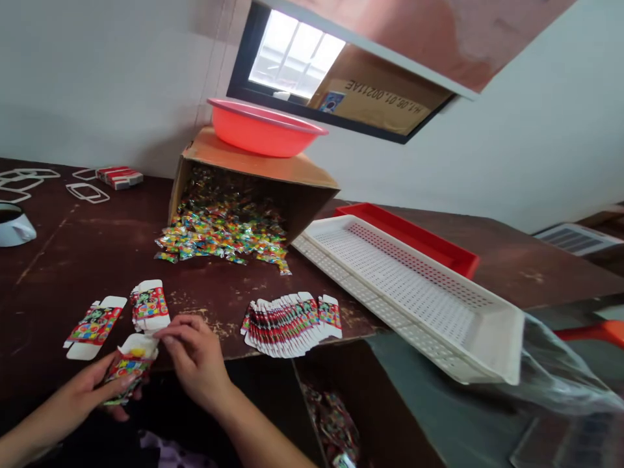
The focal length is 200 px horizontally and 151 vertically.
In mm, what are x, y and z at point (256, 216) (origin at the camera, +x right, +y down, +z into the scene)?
(-195, -85, 722)

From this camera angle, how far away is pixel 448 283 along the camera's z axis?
3.207ft

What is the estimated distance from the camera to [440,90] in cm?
106.7

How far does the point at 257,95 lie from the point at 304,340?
105.4 cm

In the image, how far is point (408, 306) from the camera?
784 millimetres

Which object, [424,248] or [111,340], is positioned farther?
[424,248]

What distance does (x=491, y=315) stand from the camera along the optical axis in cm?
97.1

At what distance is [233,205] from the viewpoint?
0.696m

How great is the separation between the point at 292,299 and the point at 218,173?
0.671 m

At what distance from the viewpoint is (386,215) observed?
137.1cm

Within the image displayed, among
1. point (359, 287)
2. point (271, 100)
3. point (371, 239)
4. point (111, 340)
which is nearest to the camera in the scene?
point (111, 340)

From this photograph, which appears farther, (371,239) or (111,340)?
(371,239)

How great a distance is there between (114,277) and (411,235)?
1330 mm

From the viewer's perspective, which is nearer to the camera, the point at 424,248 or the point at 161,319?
the point at 161,319

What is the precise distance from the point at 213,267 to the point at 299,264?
0.289 meters

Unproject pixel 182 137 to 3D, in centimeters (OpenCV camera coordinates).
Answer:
(-45.0, -48.2, 62.2)

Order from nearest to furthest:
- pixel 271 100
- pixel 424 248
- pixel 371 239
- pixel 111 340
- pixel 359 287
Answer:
pixel 111 340 → pixel 359 287 → pixel 271 100 → pixel 371 239 → pixel 424 248

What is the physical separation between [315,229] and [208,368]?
0.752 meters

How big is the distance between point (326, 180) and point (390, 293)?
51.1cm

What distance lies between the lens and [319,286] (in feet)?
2.181

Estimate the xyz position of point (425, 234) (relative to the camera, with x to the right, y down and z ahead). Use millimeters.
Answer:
(510, -3, 1320)

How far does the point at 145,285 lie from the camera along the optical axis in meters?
0.352

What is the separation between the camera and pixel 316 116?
927 mm
